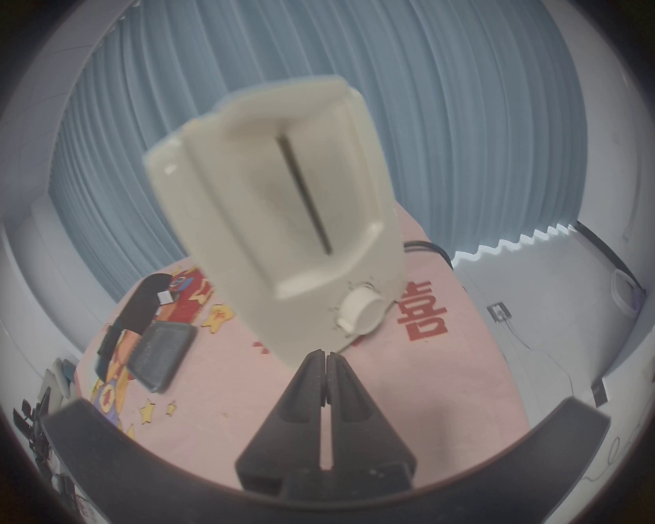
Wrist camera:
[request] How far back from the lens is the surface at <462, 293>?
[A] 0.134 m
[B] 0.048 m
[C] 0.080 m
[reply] A
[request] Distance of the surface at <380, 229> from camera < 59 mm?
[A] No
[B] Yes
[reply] A
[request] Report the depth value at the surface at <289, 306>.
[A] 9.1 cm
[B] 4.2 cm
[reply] A
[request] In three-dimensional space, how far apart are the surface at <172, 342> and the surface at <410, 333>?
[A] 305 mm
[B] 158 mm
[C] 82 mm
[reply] A
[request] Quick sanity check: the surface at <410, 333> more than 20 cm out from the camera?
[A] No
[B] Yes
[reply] A
